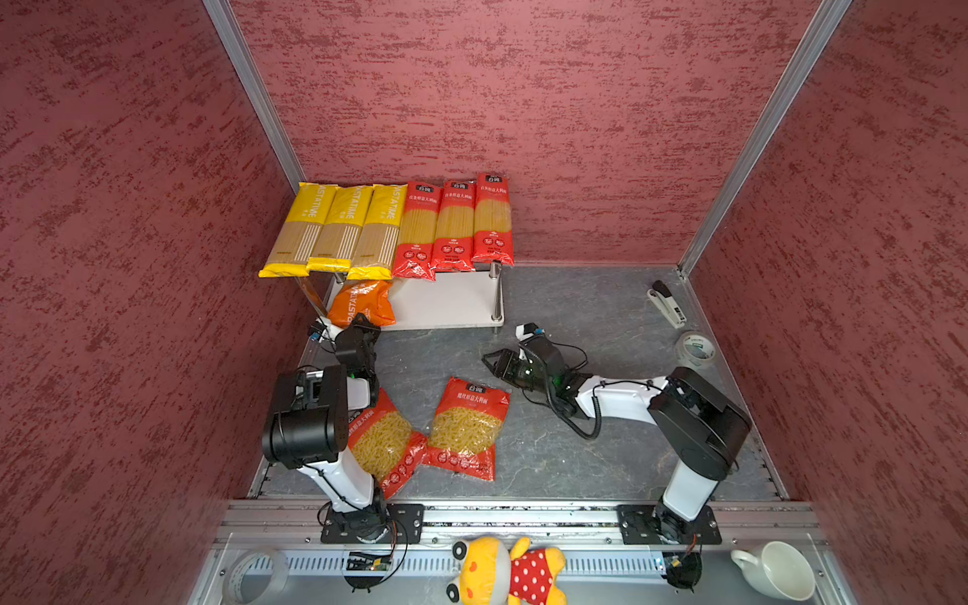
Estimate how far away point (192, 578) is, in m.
0.696
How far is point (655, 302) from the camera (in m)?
1.132
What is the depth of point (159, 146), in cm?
60.6
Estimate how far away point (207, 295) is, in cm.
71.2
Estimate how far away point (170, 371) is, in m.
0.629
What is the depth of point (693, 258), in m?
1.228
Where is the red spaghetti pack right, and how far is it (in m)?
(492, 244), 0.756 m
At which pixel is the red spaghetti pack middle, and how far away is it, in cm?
(455, 239), 75.8 cm
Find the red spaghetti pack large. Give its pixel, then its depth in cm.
(419, 220), 80.0 cm
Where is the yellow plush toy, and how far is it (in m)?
(490, 570), 0.645 m
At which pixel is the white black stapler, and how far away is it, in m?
(667, 305), 1.093 m
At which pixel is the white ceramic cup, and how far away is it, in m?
(780, 570), 0.701 m
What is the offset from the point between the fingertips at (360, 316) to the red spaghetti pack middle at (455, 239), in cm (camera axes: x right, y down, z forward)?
26.7, -16.9, -18.8
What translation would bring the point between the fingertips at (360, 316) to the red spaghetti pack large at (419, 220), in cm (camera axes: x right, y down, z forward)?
18.4, -21.6, -14.6
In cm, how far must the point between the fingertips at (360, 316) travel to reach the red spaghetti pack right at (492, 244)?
42.5
